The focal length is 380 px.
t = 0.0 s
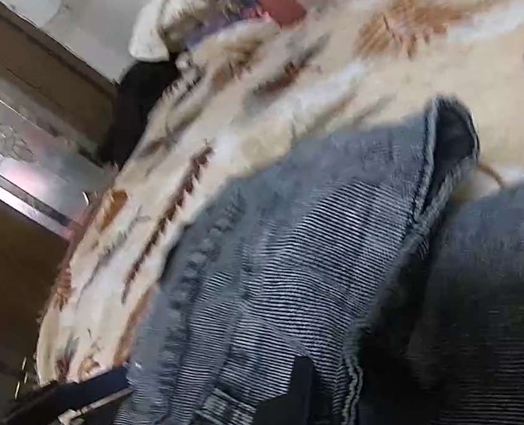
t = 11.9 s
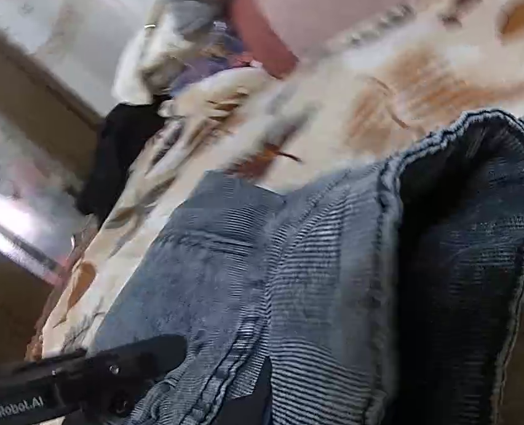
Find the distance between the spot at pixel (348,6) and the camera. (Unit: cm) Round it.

around 45 centimetres

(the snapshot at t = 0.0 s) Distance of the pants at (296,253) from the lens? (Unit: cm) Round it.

around 13 centimetres

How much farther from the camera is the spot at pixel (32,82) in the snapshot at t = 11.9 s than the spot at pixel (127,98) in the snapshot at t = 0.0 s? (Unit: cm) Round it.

26 centimetres

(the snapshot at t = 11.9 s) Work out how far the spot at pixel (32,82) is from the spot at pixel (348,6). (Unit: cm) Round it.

around 120 centimetres

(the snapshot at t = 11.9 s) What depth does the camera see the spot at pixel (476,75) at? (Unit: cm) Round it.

around 21 centimetres

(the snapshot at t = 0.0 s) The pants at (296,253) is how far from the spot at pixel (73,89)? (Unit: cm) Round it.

around 144 centimetres

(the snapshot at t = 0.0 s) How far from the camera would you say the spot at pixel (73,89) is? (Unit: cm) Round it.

around 126 centimetres

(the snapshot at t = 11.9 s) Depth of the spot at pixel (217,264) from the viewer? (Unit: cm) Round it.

around 20 centimetres

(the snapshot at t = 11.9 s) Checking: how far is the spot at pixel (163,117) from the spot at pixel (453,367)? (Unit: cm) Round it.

around 83 centimetres

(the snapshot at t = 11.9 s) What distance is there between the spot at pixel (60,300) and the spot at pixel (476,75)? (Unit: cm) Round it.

around 77 centimetres

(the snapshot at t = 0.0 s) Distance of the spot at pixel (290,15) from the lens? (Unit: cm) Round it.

around 63 centimetres

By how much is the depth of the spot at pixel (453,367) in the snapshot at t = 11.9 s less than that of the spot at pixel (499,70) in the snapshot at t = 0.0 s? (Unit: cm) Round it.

13 centimetres

